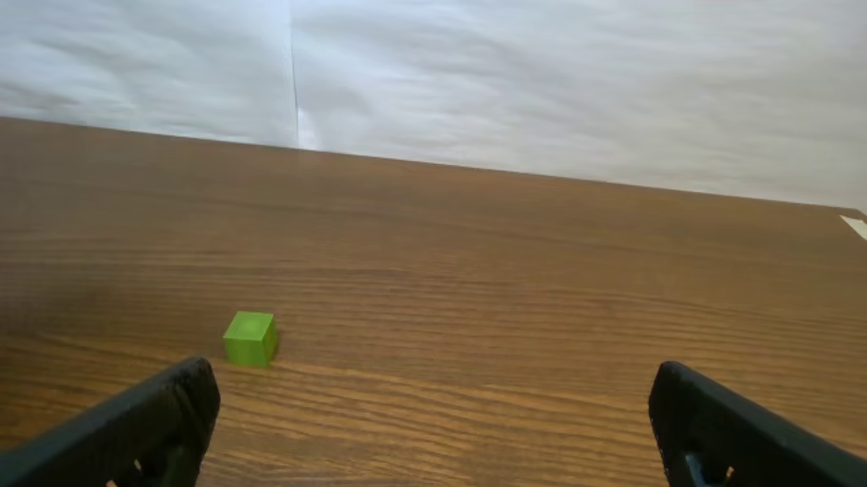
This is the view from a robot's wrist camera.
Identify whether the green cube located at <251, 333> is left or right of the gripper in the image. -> left
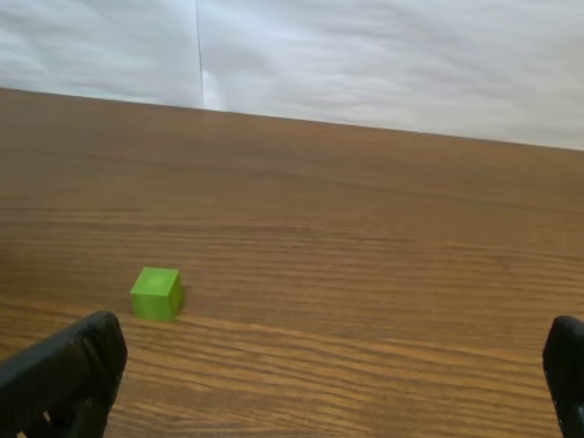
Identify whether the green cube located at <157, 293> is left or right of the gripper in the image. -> left
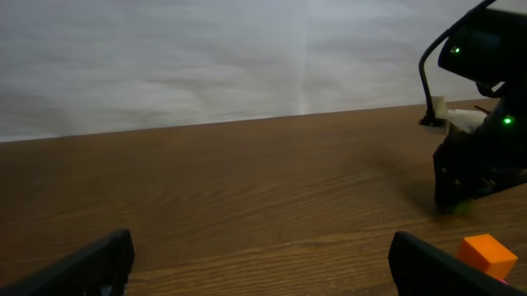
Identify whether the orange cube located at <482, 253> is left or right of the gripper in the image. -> right
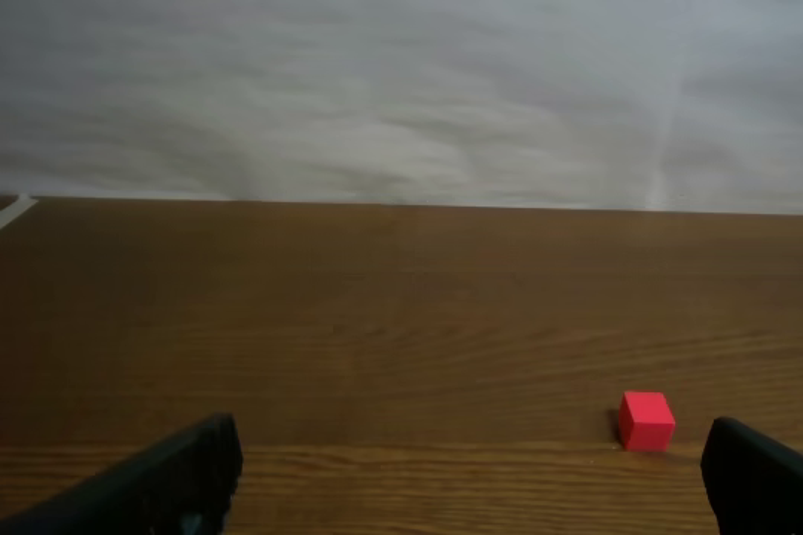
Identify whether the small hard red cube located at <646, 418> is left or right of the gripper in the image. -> right
